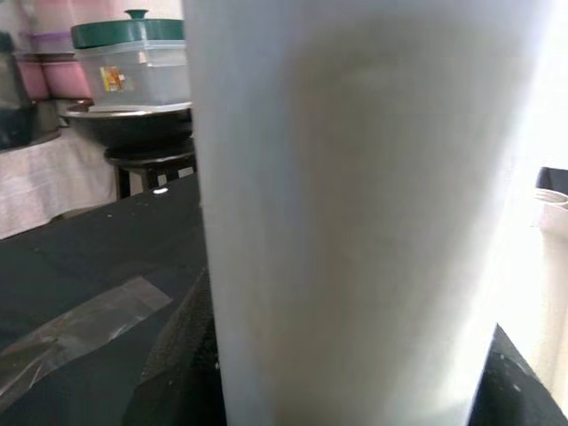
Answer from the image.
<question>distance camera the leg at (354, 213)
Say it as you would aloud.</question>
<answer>five centimetres</answer>
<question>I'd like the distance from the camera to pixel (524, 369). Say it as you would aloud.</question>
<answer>six centimetres</answer>
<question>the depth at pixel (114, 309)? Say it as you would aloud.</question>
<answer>thirty-one centimetres</answer>
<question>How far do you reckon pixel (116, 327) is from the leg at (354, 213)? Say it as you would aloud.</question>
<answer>twenty-nine centimetres</answer>
